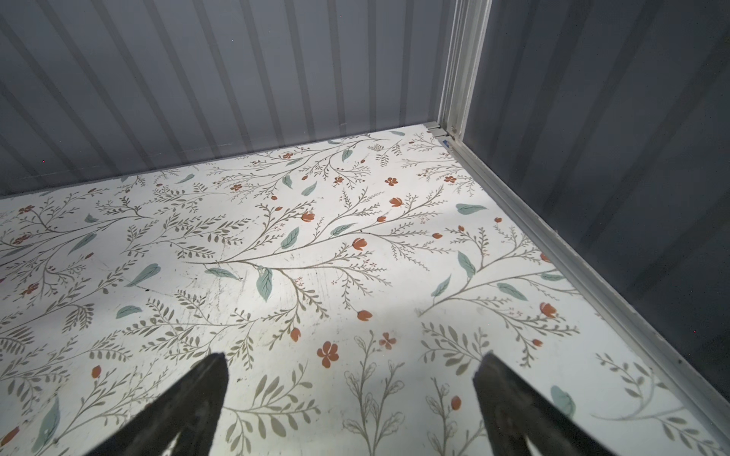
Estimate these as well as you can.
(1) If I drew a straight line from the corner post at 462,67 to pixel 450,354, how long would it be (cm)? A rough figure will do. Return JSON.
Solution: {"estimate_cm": 41}
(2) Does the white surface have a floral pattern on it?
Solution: Yes, the white surface has a floral pattern on it.
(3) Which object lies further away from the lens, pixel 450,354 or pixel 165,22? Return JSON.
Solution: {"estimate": "pixel 165,22"}
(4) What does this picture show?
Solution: An empty white surface patterned with leafy branches and reddish flowers, bordered by dark grey striped walls, with two blurry dark gripper fingers at the bottom edge.
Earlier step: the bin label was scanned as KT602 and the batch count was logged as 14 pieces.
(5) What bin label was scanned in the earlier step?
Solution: The bin label scanned was KT602.
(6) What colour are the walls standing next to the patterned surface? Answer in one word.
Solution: Grey
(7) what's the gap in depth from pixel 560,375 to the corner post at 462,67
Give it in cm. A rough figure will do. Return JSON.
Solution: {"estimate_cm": 24}
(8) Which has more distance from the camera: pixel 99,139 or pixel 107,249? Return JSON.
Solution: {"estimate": "pixel 99,139"}
